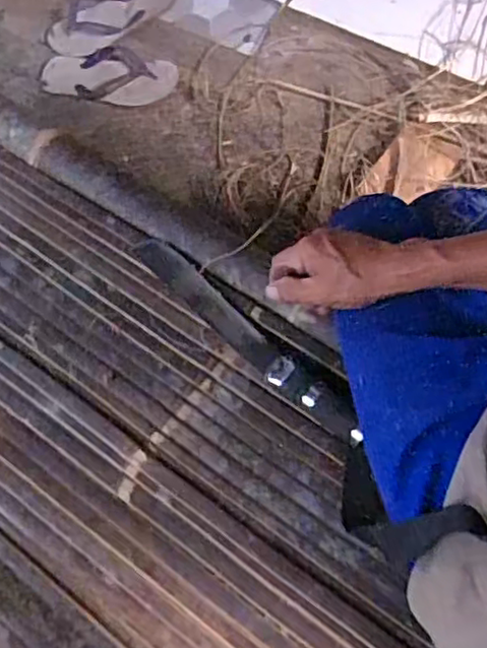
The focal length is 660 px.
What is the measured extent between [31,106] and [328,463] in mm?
896

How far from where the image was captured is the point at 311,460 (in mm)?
659

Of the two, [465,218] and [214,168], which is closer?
[465,218]

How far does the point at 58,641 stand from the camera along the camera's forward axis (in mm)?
637

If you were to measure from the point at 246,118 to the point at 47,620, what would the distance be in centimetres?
85.0

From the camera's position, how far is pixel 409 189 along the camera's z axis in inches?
41.38

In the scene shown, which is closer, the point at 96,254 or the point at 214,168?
the point at 96,254

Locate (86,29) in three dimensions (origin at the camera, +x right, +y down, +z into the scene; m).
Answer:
(-0.297, -0.558, 1.219)

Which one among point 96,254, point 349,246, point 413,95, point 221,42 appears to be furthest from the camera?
point 221,42

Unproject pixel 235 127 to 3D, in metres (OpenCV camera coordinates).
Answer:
(-0.015, -0.357, 1.168)

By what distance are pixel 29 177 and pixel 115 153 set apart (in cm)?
38.0

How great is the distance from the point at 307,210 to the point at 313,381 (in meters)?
0.50

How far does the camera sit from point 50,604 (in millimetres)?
646

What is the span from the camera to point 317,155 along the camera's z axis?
113.3 cm

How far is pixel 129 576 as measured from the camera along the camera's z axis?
0.64 m

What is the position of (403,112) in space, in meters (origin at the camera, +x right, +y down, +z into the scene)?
(0.276, -0.367, 1.097)

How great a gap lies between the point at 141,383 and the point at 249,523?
0.18 meters

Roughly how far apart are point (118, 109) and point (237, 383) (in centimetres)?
70.1

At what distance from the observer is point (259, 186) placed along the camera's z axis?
112.3cm

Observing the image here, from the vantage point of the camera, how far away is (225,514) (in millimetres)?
648

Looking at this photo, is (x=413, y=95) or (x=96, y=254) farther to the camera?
(x=413, y=95)

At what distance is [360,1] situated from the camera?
116.7 centimetres

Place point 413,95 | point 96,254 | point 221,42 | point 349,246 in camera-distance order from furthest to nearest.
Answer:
point 221,42, point 413,95, point 96,254, point 349,246
